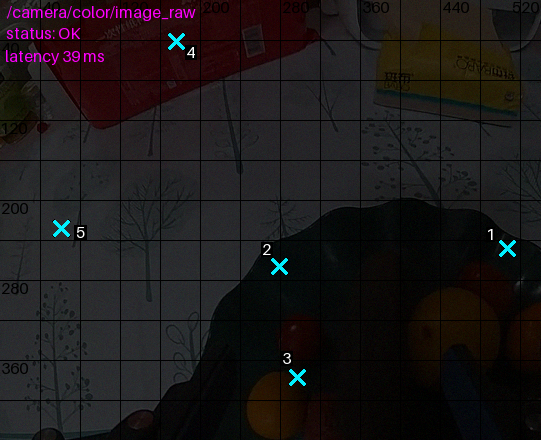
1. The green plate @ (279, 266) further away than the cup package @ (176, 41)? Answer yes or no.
No
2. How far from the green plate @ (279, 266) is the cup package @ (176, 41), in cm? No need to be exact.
Approx. 26 cm
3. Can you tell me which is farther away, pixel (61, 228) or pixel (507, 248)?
Pixel (61, 228)
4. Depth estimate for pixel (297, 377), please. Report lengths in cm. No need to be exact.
Approx. 19 cm
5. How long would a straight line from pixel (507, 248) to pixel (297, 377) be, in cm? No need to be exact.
Approx. 15 cm
